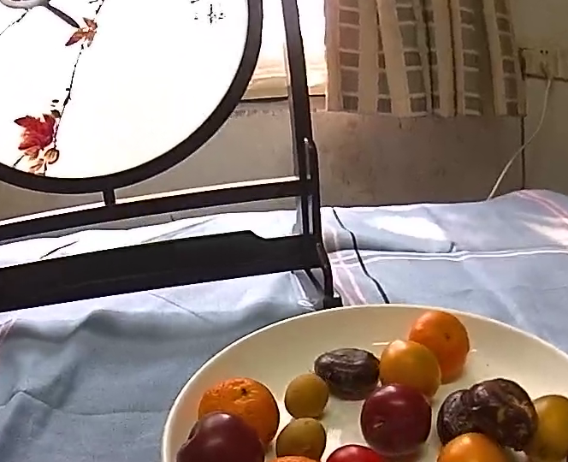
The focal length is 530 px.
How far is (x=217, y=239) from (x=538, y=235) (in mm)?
402

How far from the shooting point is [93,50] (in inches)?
15.53

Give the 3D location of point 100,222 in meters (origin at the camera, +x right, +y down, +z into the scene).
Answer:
(-0.154, -0.011, 0.427)

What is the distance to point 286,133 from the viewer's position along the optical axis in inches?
45.22

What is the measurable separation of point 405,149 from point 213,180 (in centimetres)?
44.0

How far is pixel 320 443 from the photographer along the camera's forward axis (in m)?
0.26

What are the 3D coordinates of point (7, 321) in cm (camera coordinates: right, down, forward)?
(-26.3, 8.0, 44.7)

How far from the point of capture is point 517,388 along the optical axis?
9.41 inches

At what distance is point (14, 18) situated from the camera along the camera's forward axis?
366 mm

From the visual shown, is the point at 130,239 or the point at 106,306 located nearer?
the point at 106,306

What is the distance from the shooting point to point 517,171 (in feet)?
3.85

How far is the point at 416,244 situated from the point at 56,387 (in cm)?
41.0

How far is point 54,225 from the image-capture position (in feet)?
1.37

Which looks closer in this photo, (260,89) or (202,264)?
(202,264)

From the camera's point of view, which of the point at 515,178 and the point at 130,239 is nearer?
the point at 130,239

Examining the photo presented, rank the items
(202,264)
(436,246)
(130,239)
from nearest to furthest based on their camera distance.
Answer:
(202,264), (436,246), (130,239)

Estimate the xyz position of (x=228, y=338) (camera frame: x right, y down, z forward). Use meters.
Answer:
(-0.044, 0.086, 0.414)

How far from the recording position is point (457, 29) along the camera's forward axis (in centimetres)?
95.7

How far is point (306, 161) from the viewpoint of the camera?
1.440ft

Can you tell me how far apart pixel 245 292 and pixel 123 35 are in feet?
0.85

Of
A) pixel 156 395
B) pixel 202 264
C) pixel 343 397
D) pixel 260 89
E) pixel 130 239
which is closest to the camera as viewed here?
pixel 343 397

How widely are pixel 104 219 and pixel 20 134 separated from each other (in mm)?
104

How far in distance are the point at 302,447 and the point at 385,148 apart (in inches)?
39.41
